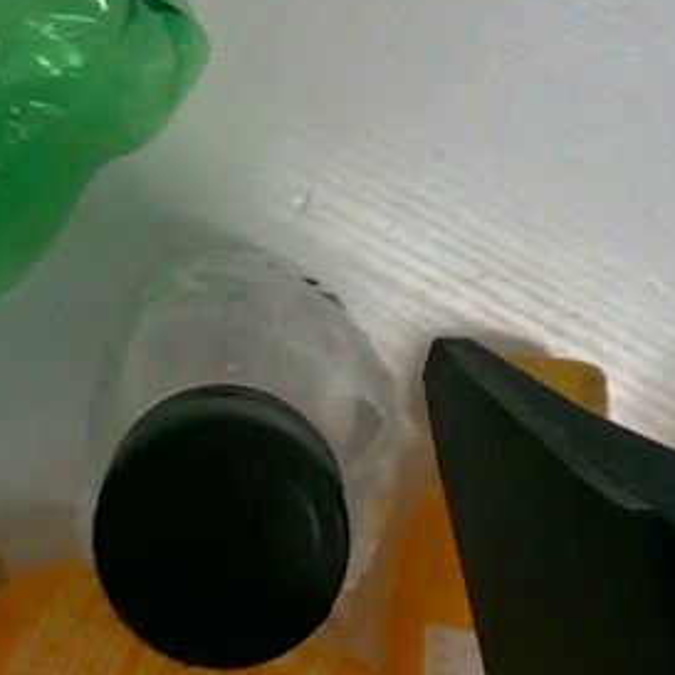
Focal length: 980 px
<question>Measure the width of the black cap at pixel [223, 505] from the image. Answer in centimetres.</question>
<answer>2.7 centimetres</answer>
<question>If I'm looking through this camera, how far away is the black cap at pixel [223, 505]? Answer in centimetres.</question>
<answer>10.2 centimetres</answer>
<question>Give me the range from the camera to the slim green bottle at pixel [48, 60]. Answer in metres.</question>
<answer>0.199 metres</answer>
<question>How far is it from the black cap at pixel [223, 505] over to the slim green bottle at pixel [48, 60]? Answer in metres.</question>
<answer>0.120 metres</answer>
